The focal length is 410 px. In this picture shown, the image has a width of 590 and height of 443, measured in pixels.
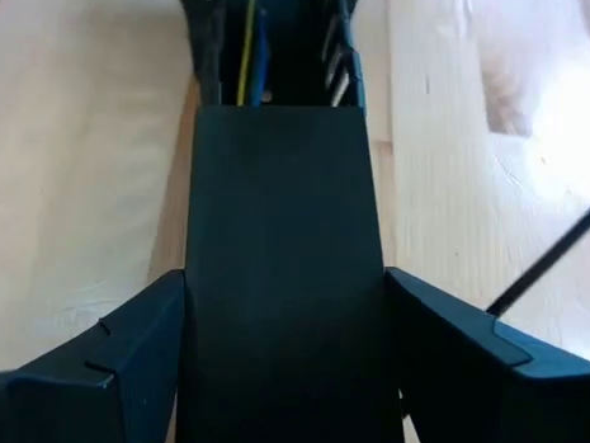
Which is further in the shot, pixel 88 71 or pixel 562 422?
pixel 88 71

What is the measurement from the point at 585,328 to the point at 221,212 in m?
0.15

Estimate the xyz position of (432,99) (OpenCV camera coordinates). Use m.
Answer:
(0.062, -0.056, 0.194)

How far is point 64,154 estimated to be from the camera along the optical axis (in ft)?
0.50

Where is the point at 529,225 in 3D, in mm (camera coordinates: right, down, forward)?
(97, 2, 178)

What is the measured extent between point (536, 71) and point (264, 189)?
0.588 ft

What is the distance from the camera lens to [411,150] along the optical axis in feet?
0.60

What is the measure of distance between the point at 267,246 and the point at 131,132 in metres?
0.10

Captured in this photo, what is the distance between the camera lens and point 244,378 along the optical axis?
0.273ft

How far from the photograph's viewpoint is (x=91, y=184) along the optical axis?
15.1cm

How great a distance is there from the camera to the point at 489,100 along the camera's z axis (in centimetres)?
20.0

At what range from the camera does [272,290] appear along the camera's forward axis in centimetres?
9.1

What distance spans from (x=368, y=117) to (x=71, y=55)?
0.433 ft

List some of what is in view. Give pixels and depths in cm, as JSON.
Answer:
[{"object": "black slotted duct", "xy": [283, 208], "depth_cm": 10.0}, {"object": "wooden table", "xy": [6, 159], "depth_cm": 14.8}]

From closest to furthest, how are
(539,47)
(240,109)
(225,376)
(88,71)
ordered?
1. (225,376)
2. (240,109)
3. (88,71)
4. (539,47)

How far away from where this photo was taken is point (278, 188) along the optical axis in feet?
0.33

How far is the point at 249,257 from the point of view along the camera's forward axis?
0.309 feet
